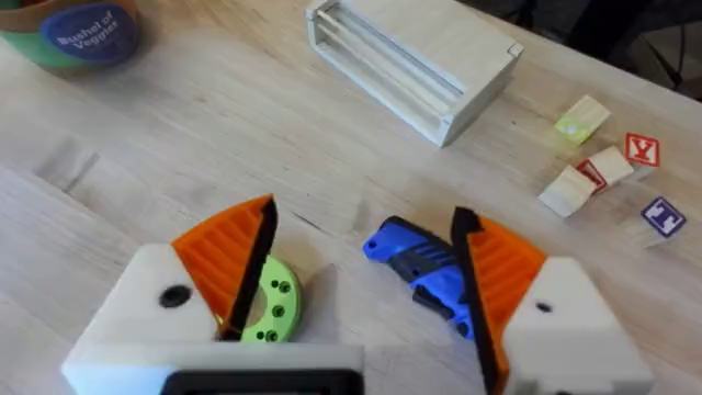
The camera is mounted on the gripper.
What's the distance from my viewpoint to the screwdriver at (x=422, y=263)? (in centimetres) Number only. 31.3
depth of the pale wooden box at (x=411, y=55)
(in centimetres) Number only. 37.6
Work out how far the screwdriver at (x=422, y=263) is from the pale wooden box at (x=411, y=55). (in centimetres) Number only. 19.4
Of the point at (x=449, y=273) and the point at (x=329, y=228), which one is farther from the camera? point at (x=329, y=228)
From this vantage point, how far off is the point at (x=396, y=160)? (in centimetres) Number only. 38.8
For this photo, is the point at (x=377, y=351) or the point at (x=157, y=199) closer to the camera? point at (x=377, y=351)
